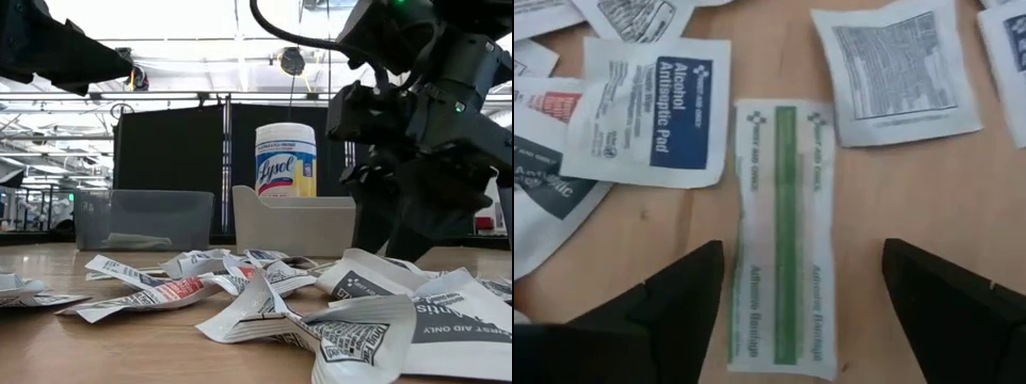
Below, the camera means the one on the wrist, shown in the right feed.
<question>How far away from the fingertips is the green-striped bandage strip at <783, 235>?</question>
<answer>0.8 centimeters</answer>
